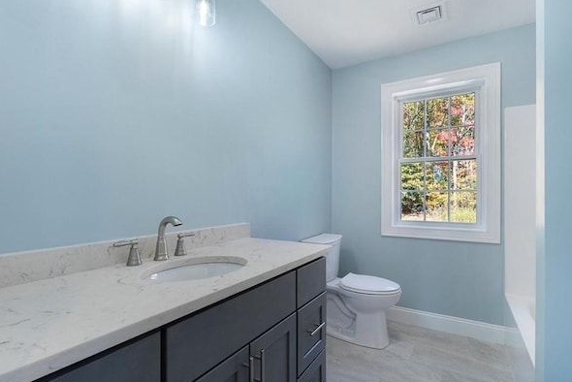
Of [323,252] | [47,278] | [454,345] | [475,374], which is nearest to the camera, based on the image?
[47,278]

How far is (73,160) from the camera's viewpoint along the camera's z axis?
1015 millimetres

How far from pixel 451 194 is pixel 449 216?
0.20 meters

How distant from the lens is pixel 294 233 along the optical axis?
227cm

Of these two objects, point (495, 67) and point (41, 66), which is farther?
point (495, 67)

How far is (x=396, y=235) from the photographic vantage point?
2.62 m

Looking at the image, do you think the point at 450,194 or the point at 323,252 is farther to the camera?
the point at 450,194

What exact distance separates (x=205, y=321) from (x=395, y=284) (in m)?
1.81

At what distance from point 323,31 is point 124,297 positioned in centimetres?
229

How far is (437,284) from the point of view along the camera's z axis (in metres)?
2.45

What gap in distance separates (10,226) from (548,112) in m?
1.78

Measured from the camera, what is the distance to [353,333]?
7.46 feet

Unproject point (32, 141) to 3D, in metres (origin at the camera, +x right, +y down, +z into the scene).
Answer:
(-0.79, -0.16, 0.92)

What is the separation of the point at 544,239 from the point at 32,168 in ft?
5.64

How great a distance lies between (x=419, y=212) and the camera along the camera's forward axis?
265 cm

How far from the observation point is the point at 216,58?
159 cm

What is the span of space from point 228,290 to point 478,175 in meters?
2.39

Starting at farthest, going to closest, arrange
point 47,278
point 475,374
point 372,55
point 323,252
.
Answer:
point 372,55 > point 475,374 > point 323,252 > point 47,278

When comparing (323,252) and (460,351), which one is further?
(460,351)

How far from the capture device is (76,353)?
1.67 feet

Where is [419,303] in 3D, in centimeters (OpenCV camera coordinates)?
(119, 100, 252)

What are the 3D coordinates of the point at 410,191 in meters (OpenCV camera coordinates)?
(1.18, 0.00, 2.68)

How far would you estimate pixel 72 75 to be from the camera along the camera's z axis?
1013mm
